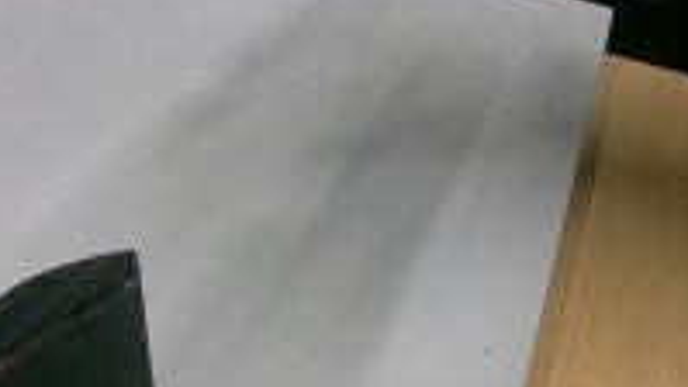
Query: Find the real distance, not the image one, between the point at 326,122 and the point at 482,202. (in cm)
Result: 7.7 centimeters.
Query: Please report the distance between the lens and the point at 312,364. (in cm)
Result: 22.7 centimeters.
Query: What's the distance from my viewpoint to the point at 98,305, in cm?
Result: 7.6 centimeters.
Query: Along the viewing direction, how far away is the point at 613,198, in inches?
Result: 12.5 inches.
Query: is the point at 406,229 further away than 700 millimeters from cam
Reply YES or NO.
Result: NO.
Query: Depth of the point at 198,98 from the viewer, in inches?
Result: 13.0 inches.
